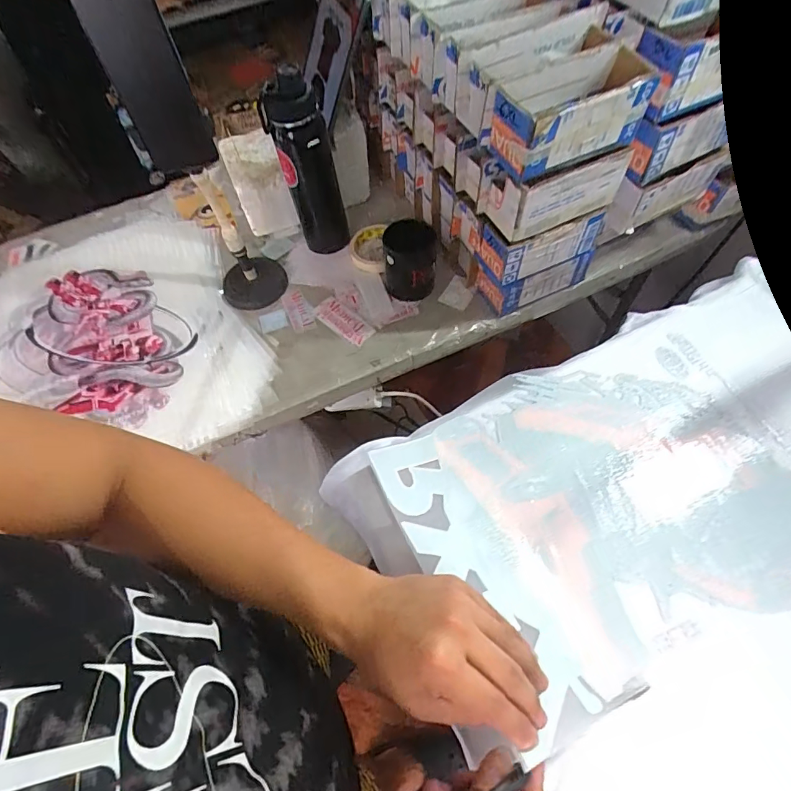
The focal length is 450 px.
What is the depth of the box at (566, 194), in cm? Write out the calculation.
Edges: (484, 211), (622, 181)
Physical size ≈ 17.0 cm
Size in pixels = √((622 - 484)² + (211 - 181)²) = 141 px
Depth = focal length × physical size / size in pixels = 450 × 17.0 / 141 = 54.3 cm
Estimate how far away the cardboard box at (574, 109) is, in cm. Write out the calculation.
Edges: (489, 150), (655, 71)
Physical size ≈ 19.2 cm
Size in pixels = √((655 - 489)² + (150 - 71)²) = 184 px
Depth = focal length × physical size / size in pixels = 450 × 19.2 / 184 = 47.0 cm
